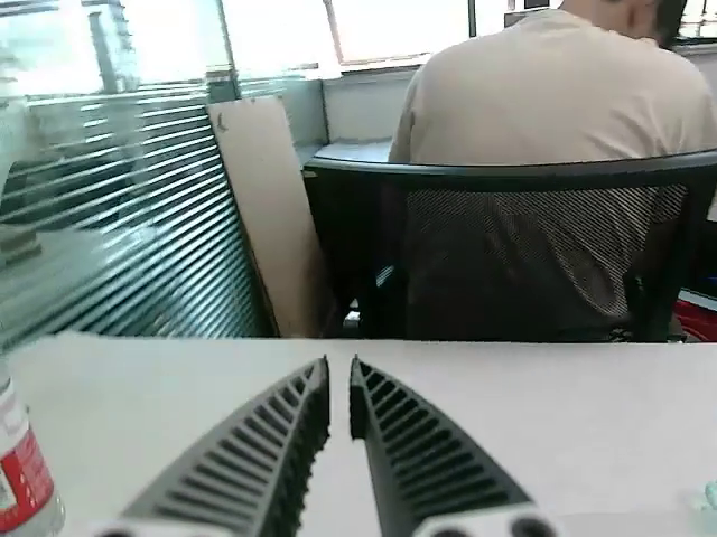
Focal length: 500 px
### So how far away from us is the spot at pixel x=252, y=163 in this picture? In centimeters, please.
about 121.7 cm

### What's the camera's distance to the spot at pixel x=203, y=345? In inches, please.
about 23.8 in

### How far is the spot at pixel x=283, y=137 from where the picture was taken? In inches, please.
about 51.0 in

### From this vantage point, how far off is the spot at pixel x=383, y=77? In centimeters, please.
about 198.5 cm

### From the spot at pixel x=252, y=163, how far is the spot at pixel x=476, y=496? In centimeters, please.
about 120.1 cm

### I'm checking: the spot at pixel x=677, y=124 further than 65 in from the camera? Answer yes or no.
no

